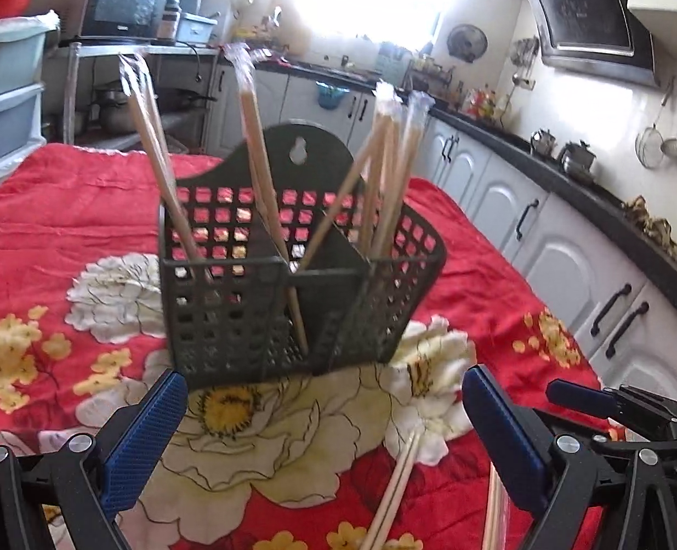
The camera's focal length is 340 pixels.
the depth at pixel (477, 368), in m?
It's 0.101 metres away.
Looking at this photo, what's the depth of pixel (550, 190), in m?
Somewhere near 0.721 metres.
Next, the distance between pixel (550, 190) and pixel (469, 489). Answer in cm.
Around 78.4 centimetres, point to point.
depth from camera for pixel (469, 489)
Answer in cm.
Pixel (469, 489) sits about 19.0 centimetres away.
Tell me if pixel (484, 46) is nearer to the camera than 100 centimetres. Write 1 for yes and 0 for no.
0
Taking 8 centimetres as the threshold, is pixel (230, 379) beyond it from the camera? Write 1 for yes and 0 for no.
1
